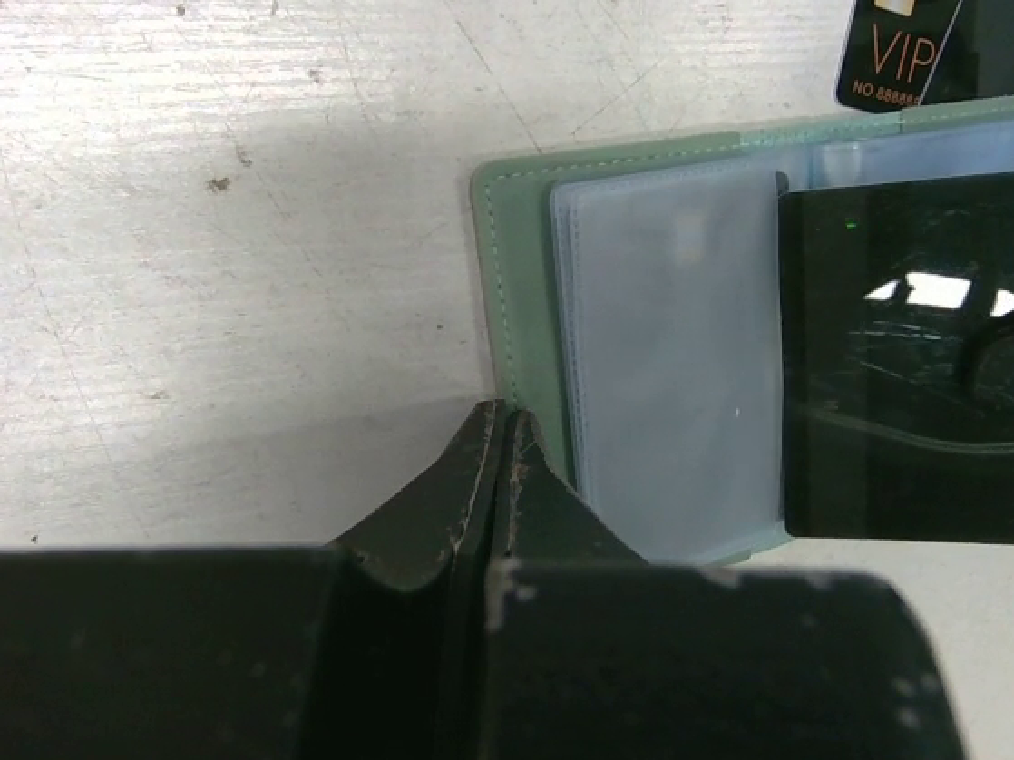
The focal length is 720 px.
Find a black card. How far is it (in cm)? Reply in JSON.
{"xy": [893, 271], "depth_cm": 14.9}
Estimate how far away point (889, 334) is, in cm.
15.2
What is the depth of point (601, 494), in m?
0.156
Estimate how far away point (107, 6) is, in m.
0.114
